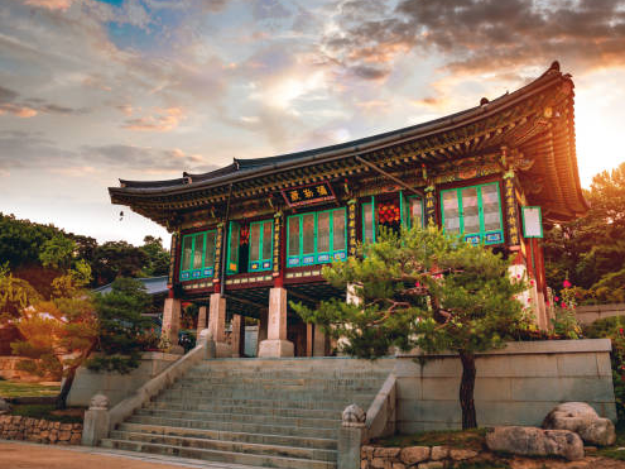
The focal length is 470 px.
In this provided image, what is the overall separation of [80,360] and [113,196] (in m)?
9.73

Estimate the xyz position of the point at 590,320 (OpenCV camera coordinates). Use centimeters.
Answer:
(1061, 328, 1803)

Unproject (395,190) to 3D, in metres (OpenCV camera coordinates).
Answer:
(3.02, -1.60, 17.11)

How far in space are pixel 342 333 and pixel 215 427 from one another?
4616 mm

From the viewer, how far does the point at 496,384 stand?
34.4ft

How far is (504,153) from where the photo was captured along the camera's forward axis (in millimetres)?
14810

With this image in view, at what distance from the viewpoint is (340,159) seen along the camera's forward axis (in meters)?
16.7

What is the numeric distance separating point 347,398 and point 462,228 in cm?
707

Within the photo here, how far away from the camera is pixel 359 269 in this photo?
9.40 meters

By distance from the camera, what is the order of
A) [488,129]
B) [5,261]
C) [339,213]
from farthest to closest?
[5,261]
[339,213]
[488,129]

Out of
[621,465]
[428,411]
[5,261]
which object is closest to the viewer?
[621,465]

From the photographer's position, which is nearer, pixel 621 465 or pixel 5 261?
pixel 621 465

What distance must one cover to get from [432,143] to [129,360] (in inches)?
456

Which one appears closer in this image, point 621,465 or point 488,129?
point 621,465

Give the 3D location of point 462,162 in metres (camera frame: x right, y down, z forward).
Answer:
(4.96, -2.37, 15.62)

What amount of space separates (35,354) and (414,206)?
1281 centimetres

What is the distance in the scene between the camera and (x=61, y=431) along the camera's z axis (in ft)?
40.1

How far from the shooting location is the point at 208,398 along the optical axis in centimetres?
1322

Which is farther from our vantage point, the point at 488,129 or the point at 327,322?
the point at 488,129

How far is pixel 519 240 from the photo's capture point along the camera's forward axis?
47.3 ft

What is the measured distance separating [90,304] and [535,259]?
51.4 ft

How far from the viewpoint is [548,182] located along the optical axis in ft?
56.7

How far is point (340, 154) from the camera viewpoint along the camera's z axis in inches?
649
